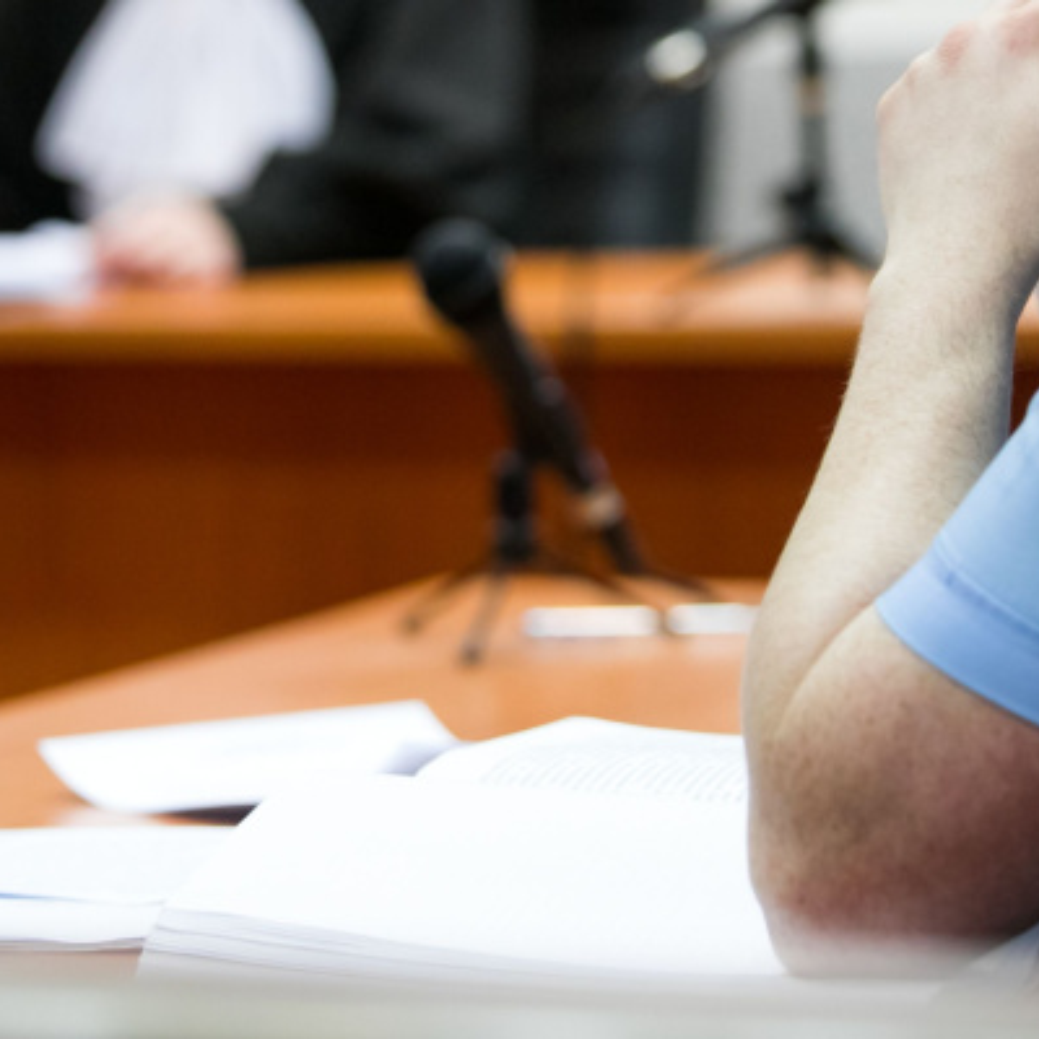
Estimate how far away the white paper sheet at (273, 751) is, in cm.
246.0
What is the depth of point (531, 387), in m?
2.957
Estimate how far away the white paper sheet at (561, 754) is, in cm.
231.1
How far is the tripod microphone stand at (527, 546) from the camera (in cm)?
301.7
